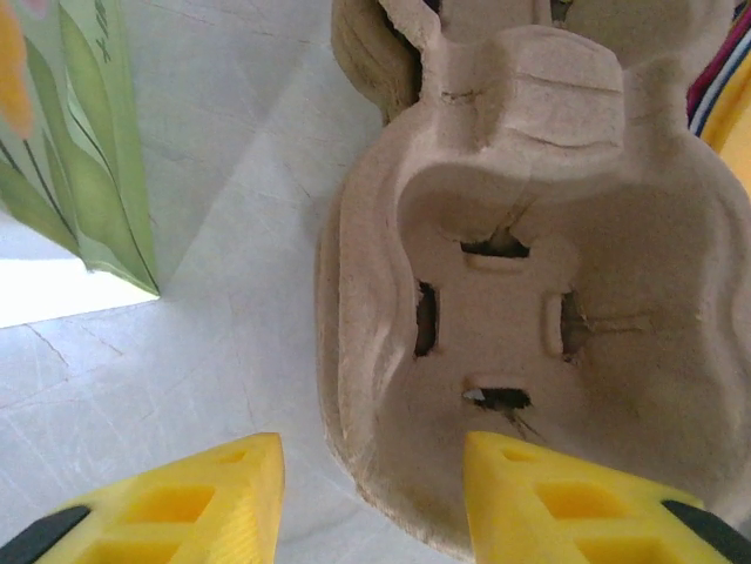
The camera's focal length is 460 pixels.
**tell me up or down in the wrist image to point at the pulp tray at <516, 235>**
up

**What's the horizontal offset of the pulp tray at <516, 235> from the tool tip in this view (cm)? No need to be exact. Say it as you would aloud.**
right five centimetres

**Along the approach axis only, how far from the fingertips to the pulp tray at <516, 235> (cm)? No need to be exact. Say it as you would aloud.**
seven centimetres

